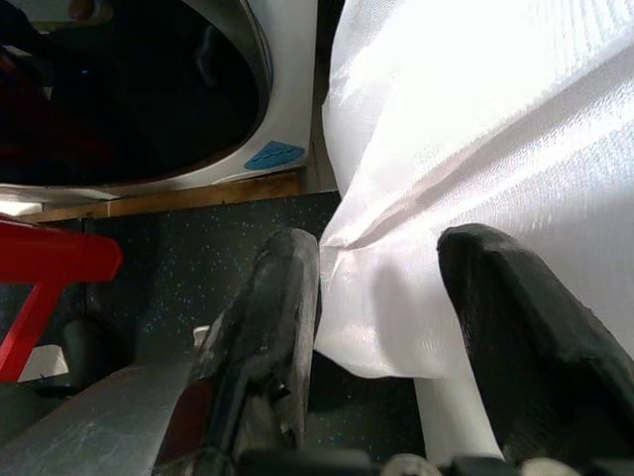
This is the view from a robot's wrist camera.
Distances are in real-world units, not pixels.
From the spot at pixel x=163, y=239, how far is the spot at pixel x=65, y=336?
About 21.0 cm, straight-line.
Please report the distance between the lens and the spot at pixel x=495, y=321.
I'd say 7.2 cm.
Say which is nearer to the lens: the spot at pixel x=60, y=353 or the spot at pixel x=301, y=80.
The nearer one is the spot at pixel x=301, y=80.
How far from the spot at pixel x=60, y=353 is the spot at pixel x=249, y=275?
Roughly 71.8 cm.
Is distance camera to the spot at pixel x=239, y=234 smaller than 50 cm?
no
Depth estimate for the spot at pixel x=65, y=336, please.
The depth is 62.1 cm.
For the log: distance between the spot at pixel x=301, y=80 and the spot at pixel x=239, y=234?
Roughly 29.8 cm.
